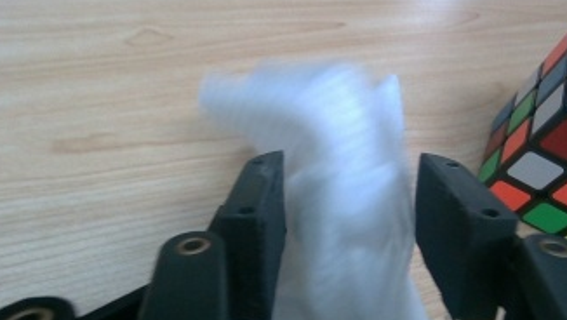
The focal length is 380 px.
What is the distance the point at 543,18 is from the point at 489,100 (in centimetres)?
11.1

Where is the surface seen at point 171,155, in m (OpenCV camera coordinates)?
(-0.043, -0.002, 0.150)

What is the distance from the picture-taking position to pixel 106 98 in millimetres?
163

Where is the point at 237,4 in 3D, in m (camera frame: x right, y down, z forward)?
(-0.024, -0.084, 0.210)

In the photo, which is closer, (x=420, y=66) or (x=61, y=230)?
(x=61, y=230)

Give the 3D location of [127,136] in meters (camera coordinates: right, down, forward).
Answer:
(-0.060, -0.009, 0.153)

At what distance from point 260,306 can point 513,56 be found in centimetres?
22.6

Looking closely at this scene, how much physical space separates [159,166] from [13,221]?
0.048 m

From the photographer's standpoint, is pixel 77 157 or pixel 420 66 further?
pixel 420 66

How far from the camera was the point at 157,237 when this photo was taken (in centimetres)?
13.1

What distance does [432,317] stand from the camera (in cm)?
12.5

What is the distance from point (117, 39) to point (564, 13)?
29.1 cm

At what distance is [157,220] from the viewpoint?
135 millimetres

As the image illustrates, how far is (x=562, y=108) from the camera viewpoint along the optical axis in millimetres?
110

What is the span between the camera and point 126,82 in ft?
0.554

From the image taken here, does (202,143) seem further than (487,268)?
Yes

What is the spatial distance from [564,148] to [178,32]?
0.563 ft

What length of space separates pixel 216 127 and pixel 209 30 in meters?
0.062

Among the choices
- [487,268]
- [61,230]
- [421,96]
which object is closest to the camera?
[487,268]

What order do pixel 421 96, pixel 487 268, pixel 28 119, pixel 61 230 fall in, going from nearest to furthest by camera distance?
1. pixel 487 268
2. pixel 61 230
3. pixel 28 119
4. pixel 421 96

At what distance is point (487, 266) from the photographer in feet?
0.201

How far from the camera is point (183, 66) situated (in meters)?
0.178

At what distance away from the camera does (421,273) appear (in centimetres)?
12.9
